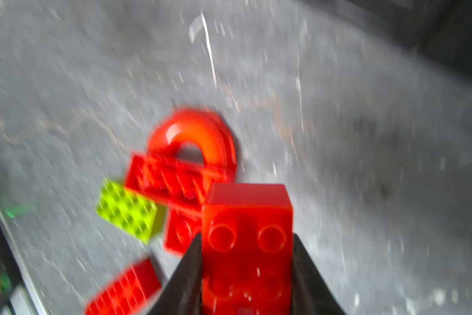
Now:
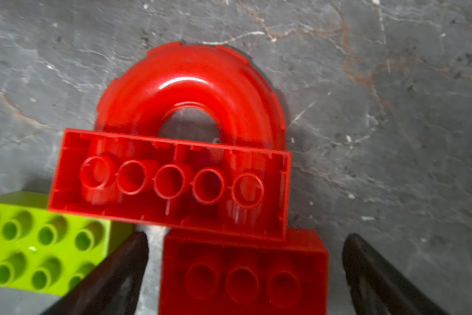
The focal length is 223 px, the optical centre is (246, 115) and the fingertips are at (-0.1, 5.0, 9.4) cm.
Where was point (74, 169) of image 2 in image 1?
[135, 173]
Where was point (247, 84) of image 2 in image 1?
[216, 134]
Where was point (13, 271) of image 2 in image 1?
[115, 217]
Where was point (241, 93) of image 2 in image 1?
[213, 140]
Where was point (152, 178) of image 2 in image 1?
[167, 182]
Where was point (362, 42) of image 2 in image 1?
[288, 112]
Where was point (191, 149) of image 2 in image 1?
[184, 169]
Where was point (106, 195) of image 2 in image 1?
[148, 187]
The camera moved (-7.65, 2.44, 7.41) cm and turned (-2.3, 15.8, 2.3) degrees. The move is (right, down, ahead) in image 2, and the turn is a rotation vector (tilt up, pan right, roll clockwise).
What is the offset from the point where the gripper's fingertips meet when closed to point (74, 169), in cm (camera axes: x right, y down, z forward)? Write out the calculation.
Same point in image 1: (135, 173)
Lens distortion: small
Without the rotation = (135, 173) rotated by (2.3, -15.8, -2.3) degrees = (48, 181)
Disparity in x = 48 − 74 = -26 px
Pixels from centre = 48 − 246 = -198 px
Depth = (focal length × move right − pixels from centre × move ahead) / disparity = (223 × (-7.65) − (-198) × 7.41) / (-26) = (-1705.95 − (-1467.18)) / (-26) = -238.77 / (-26) = 9.2 cm
Right of the camera = (x − centre x) × depth / focal length = (74 − 246) × 9.2 / 223 = -7.1 cm
Down from the camera = (y − centre y) × depth / focal length = (169 − 115) × 9.2 / 223 = 2.2 cm
From the fingertips = (right, down, depth) − fingertips = (-7.1, 2.2, 9.2) − (-0.1, 5.0, 9.4) = (-7.0, -2.8, -0.2) cm
Between the fingers? no
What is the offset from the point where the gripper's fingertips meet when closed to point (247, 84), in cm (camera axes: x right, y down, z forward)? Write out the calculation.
Same point in image 1: (216, 134)
Lens distortion: small
Without the rotation = (216, 134) rotated by (2.3, -15.8, -2.3) degrees = (150, 129)
Disparity in x = 150 − 247 = -97 px
Pixels from centre = 150 − 246 = -96 px
Depth = (focal length × move right − pixels from centre × move ahead) / disparity = (223 × (-7.65) − (-96) × 7.41) / (-97) = (-1705.95 − (-711.36)) / (-97) = -994.59 / (-97) = 10.3 cm
Right of the camera = (x − centre x) × depth / focal length = (247 − 246) × 10.3 / 223 = 0.0 cm
Down from the camera = (y − centre y) × depth / focal length = (84 − 115) × 10.3 / 223 = -1.4 cm
From the fingertips = (right, down, depth) − fingertips = (0.0, -1.4, 10.3) − (-0.1, 5.0, 9.4) = (0.1, -6.4, 0.9) cm
Between the fingers? no
